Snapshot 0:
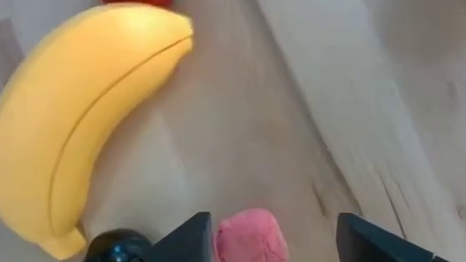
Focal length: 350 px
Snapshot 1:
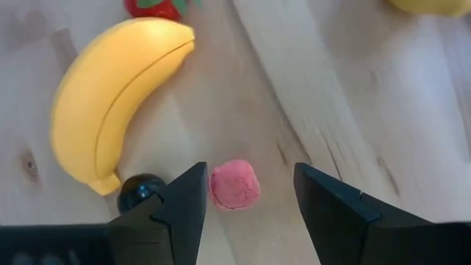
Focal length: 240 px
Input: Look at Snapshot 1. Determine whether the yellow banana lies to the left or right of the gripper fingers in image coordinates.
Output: left
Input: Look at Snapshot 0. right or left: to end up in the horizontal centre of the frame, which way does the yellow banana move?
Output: right
